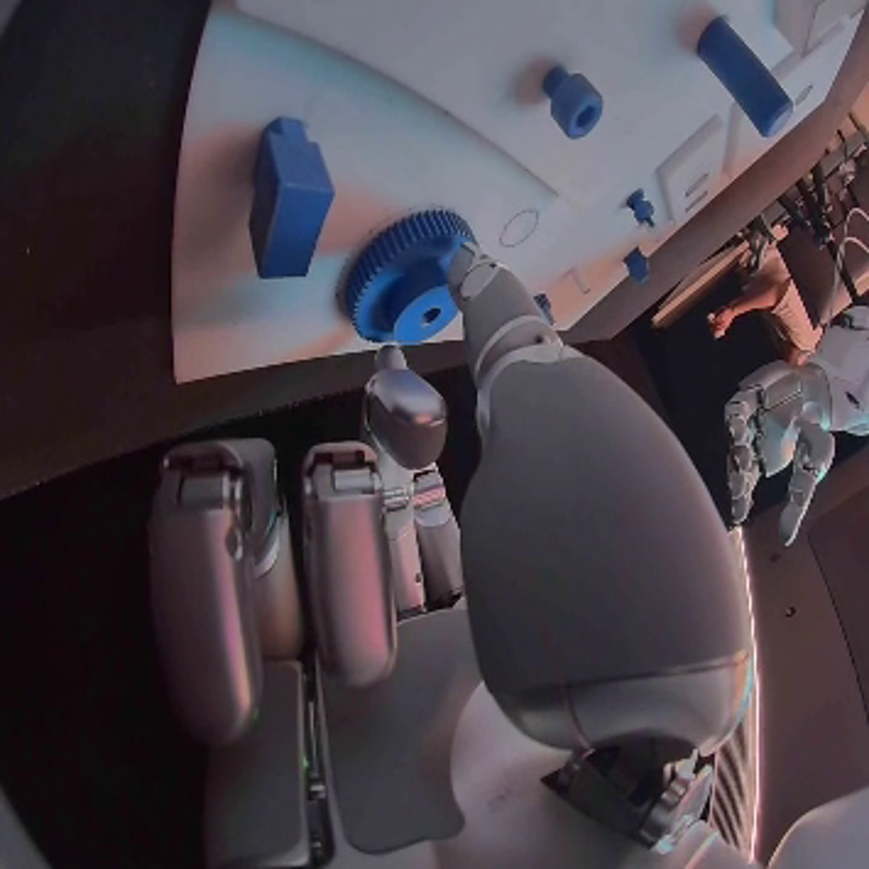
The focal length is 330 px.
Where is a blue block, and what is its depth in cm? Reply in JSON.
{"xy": [294, 192], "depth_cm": 5.2}
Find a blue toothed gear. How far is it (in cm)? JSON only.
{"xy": [395, 290], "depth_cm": 12.1}
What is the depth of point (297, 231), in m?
0.059
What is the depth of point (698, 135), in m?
0.152
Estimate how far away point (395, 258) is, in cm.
11.0
